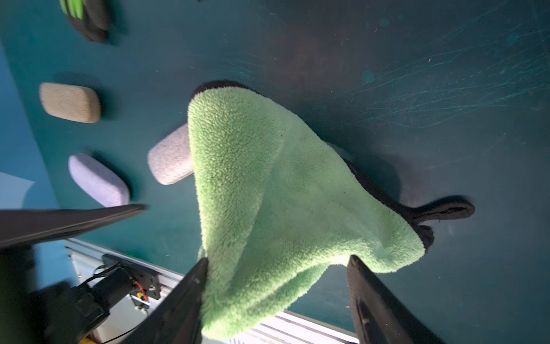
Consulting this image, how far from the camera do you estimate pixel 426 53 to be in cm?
17.9

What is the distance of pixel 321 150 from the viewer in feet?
0.541

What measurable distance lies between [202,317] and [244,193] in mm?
53

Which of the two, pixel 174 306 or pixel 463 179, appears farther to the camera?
pixel 463 179

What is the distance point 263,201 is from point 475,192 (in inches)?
8.60

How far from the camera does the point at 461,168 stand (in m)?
0.190

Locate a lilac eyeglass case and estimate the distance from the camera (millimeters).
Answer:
(98,180), 396 millimeters

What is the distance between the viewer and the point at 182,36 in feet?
0.887

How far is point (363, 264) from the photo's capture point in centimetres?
8.3

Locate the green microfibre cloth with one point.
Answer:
(282, 179)

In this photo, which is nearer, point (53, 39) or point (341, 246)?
point (341, 246)

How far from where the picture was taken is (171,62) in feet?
0.944

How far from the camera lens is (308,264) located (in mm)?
108

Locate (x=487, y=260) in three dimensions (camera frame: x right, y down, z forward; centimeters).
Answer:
(22.2, 9.1, 20.0)

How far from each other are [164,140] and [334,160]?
10.78 inches

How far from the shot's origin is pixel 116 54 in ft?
1.072

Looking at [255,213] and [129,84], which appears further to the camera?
[129,84]

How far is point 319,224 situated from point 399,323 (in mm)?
76

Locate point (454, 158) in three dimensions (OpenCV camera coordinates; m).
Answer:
(0.178, -0.008, 0.190)
